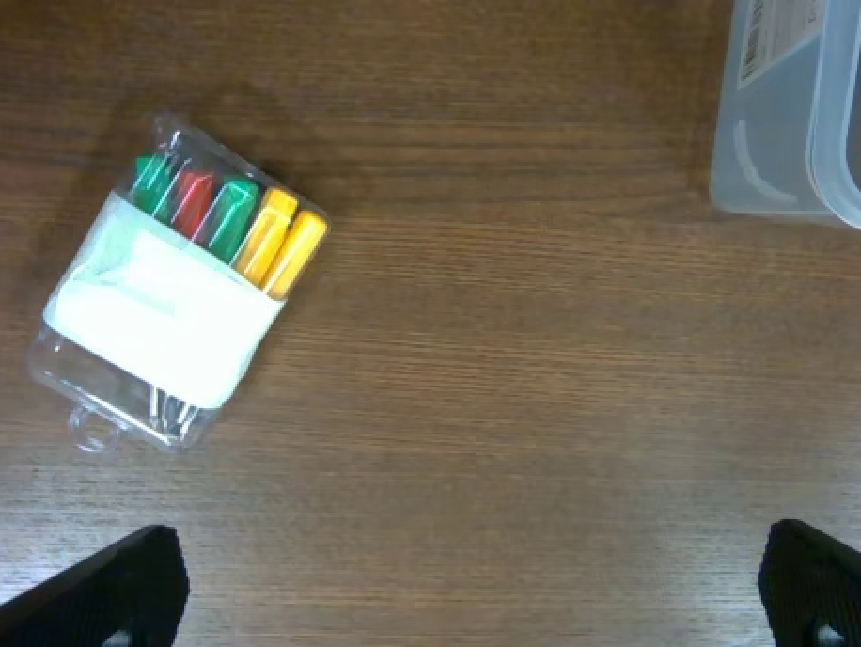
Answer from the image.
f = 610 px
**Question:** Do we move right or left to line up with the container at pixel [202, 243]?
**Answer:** Left

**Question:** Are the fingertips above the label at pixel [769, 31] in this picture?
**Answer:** No

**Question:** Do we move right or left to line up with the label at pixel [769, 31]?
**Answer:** Right

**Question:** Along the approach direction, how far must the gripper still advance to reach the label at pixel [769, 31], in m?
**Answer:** Approximately 0.16m

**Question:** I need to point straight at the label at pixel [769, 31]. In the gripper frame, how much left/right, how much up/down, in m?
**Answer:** Right 0.10m, up 0.08m

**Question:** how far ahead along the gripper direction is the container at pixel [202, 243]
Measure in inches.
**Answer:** Approximately 6in

